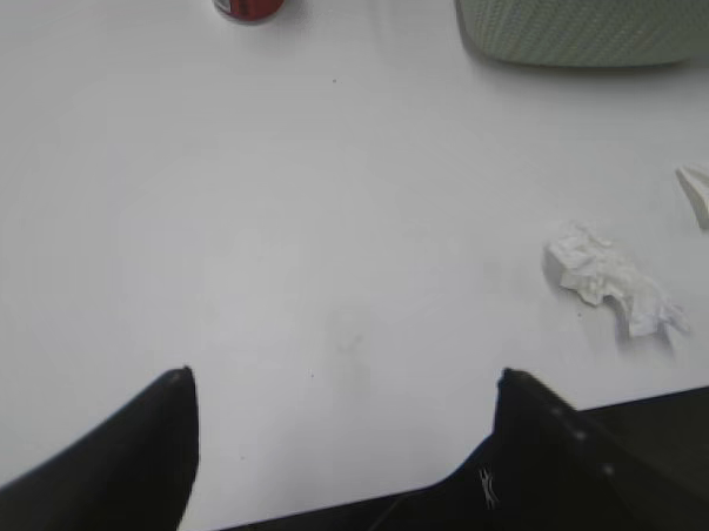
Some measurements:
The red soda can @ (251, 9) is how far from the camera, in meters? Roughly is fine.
0.42

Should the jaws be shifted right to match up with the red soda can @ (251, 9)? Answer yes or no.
no

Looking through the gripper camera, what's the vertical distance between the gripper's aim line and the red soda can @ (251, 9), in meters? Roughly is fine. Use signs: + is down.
-0.09

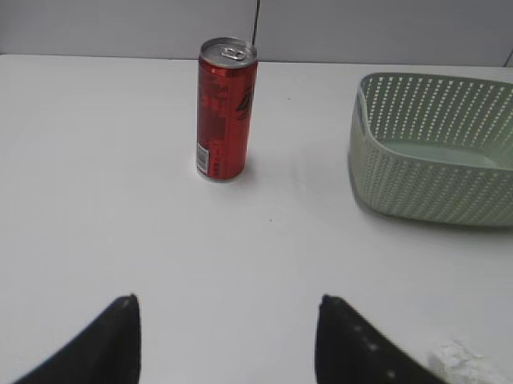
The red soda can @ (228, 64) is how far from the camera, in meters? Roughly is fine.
0.42

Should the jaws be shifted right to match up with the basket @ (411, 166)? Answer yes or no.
yes

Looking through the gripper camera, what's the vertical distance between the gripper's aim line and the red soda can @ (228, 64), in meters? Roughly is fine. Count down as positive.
-0.05

